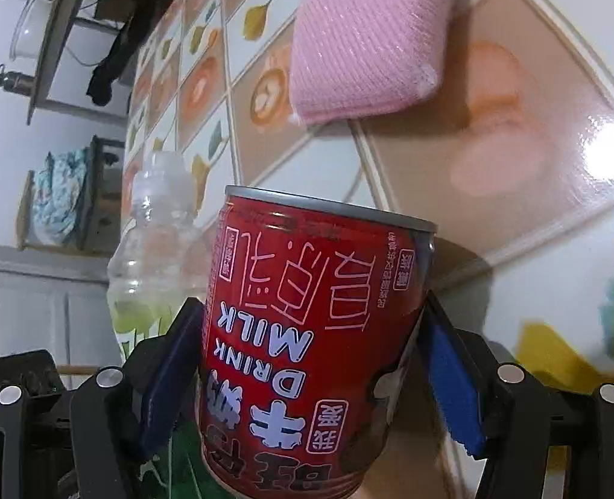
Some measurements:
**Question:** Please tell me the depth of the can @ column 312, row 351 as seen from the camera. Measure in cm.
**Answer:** 8.2 cm

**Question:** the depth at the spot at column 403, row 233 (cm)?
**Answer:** 8.5 cm

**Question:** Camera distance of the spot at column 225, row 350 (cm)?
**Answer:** 9.0 cm

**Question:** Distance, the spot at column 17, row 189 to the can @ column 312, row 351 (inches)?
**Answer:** 75.5 in

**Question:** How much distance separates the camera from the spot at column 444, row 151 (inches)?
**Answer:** 4.4 in

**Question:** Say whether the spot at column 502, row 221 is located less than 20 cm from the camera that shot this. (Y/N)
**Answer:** Y

